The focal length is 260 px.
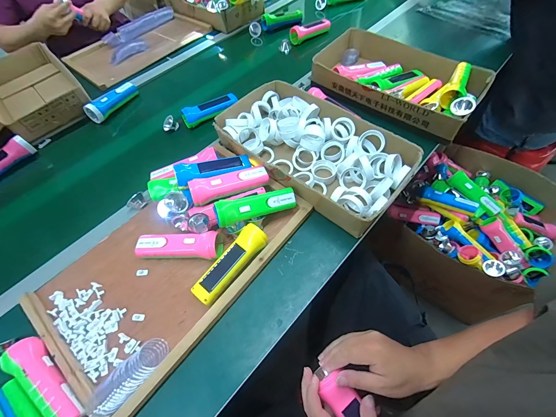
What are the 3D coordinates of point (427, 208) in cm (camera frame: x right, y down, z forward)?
(47.4, -0.1, 83.1)

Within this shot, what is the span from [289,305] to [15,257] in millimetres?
889

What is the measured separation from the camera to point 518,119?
837 mm

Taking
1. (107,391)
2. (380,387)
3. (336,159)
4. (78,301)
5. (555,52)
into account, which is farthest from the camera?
(555,52)

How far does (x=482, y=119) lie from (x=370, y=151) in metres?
0.640

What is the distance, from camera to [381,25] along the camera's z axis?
98.3cm

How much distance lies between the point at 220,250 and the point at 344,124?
392 millimetres

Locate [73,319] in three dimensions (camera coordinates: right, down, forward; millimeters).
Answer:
(-350, 190, 449)

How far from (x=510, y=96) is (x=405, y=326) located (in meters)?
0.809

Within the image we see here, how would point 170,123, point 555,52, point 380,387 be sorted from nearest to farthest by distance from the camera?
point 380,387, point 170,123, point 555,52

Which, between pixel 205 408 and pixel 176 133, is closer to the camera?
pixel 205 408

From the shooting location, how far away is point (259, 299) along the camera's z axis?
1.523 feet

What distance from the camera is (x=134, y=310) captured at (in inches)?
18.02

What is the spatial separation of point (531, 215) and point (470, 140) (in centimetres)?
34.2

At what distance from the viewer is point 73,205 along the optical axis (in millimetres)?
827

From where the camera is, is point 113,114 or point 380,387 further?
point 113,114

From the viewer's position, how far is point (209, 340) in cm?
43.7

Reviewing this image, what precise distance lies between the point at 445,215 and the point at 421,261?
166mm

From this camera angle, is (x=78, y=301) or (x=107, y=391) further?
(x=78, y=301)

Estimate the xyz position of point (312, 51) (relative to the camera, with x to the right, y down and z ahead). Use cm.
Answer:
(13.3, -61.0, 101.7)

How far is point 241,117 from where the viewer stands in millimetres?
641

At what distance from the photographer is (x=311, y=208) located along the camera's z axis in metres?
0.545

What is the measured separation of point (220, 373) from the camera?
0.416m
